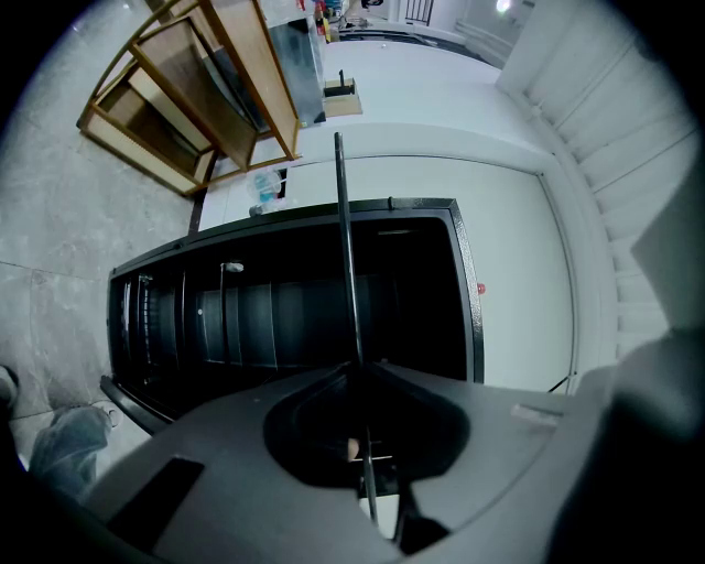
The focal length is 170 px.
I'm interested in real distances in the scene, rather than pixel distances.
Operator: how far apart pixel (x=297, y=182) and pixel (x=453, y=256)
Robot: About 93.6 centimeters, straight-line.
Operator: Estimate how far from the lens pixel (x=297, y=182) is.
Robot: I'd say 83.7 centimeters.
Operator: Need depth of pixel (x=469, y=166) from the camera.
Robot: It's roughly 86.4 centimeters from the lens.
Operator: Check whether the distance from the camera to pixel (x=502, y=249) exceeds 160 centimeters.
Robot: no
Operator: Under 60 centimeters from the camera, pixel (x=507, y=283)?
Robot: no
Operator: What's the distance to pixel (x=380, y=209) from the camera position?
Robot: Maybe 22.8 centimeters.
